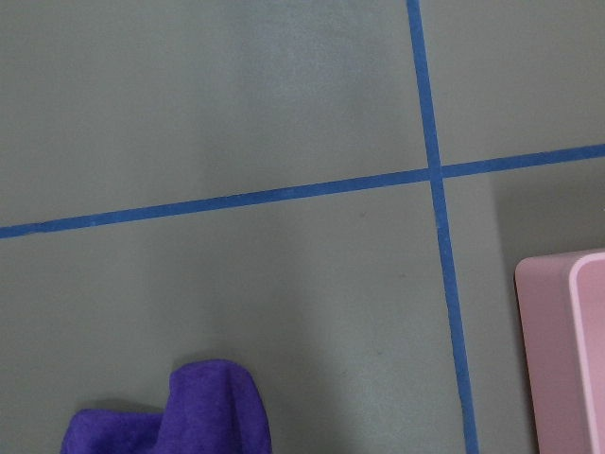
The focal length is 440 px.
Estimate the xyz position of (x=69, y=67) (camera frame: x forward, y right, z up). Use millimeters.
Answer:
(373, -201, 135)

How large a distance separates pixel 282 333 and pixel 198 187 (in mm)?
139

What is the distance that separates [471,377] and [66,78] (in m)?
0.418

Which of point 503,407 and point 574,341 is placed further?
point 503,407

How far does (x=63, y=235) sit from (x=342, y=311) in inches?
9.62

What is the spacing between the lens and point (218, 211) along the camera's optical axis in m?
0.363

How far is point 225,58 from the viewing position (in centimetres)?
36.4

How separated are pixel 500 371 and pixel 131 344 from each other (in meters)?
0.301

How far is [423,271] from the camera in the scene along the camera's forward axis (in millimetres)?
350

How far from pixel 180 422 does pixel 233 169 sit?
0.197 m

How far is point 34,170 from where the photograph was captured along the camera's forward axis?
0.374 metres

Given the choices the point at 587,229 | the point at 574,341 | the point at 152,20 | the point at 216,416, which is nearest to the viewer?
the point at 574,341

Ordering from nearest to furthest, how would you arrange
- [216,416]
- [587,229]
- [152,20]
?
[216,416]
[587,229]
[152,20]

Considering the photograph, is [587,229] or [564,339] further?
[587,229]

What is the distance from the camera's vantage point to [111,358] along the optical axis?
0.368 m

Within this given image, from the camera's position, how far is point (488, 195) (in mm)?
347

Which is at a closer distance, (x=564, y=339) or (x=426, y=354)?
(x=564, y=339)

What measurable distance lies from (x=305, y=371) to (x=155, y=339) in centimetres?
12.8

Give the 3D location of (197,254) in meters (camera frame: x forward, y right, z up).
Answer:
(0.364, -0.089, -0.024)

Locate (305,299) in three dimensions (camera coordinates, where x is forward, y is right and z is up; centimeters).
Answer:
(35.7, 0.2, -6.0)

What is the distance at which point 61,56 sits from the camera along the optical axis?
374 mm

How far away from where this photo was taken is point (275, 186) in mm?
359

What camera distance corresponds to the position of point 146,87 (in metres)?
0.368
